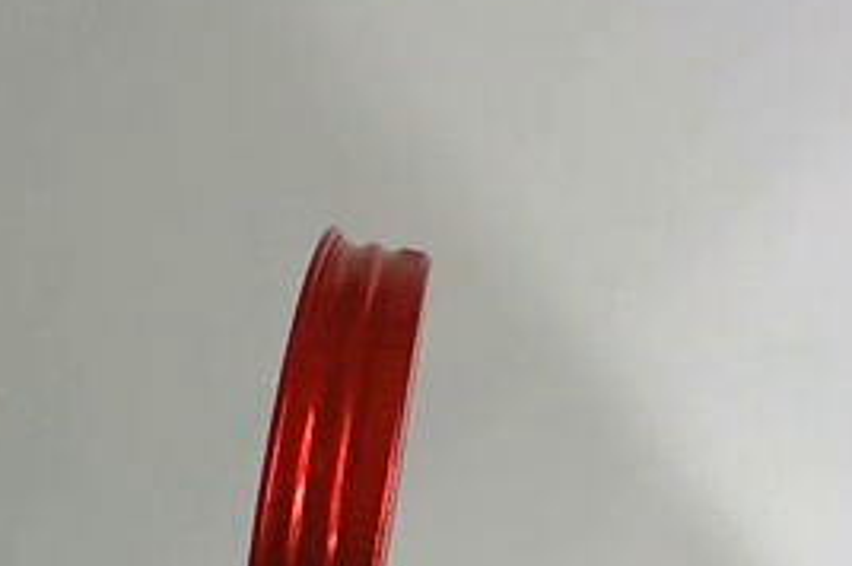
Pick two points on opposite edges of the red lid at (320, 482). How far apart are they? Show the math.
Real span ≈ 1.5 cm
Edge pixels: (261, 472), (396, 495)
Span in pixels = √((396 - 261)² + (495 - 472)²) = 137 px
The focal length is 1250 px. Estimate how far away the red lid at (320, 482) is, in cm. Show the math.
Distance = focal length × real span / span in pixels = 1250 × 1.5 / 137 = 13.7 cm
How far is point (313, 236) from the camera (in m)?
0.625
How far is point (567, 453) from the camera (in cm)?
67.1
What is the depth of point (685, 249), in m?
0.602
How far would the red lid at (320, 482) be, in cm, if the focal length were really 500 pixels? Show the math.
Distance = focal length × real span / span in pixels = 500 × 1.5 / 137 = 5.5 cm
